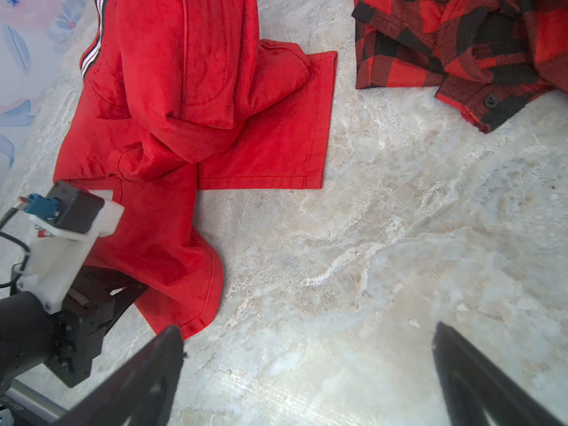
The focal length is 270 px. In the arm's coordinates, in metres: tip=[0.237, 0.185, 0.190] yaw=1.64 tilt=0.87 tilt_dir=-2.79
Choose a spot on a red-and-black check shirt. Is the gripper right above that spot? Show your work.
Red-and-black check shirt: at (566, 33)
Going straight down, the gripper lands at: (367, 310)
Offset right in the image ≈ 0.182 m
Offset up in the image ≈ 0.198 m
Image right, in the arm's axes = (cos(yaw), sin(yaw)) = (cos(1.64), sin(1.64)) = (-0.069, 0.998)
Image up, in the arm's axes = (-sin(yaw), cos(yaw)) = (-0.998, -0.069)
Move = offset right · image right + offset up · image up = 0.182 · (-0.069, 0.998) + 0.198 · (-0.998, -0.069) = (-0.210, 0.168) m
Goal = tip + move = (0.237, 0.185) + (-0.210, 0.168) = (0.027, 0.353) m
Length of the move = √((-0.210)² + 0.168²) = 0.269 m
Lined up (within 0.02 m)? 0.269 ≥ 0.02, so no
